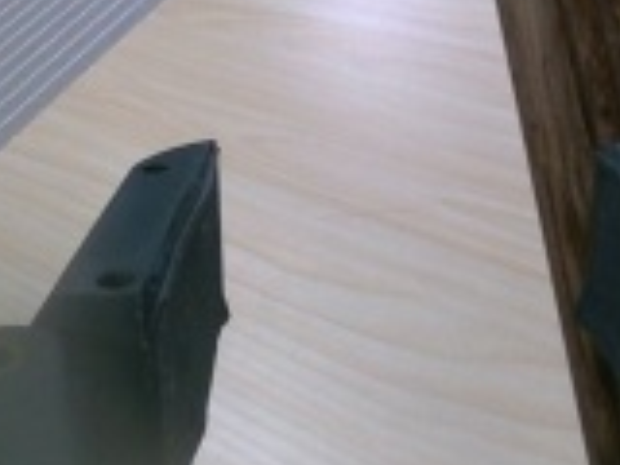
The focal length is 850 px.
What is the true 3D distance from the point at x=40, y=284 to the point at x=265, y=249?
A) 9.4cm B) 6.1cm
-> A) 9.4cm
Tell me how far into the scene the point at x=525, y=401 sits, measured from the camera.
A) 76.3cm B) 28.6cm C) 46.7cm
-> B) 28.6cm
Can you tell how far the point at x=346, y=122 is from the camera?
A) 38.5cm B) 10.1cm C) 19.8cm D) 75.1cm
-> A) 38.5cm
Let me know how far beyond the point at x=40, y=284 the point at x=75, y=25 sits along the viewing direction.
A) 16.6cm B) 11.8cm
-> B) 11.8cm
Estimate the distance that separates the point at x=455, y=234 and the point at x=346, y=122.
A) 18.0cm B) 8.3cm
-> B) 8.3cm
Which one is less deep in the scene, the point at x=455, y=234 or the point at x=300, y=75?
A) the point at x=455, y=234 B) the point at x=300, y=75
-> A) the point at x=455, y=234
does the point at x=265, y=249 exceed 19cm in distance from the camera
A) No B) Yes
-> B) Yes
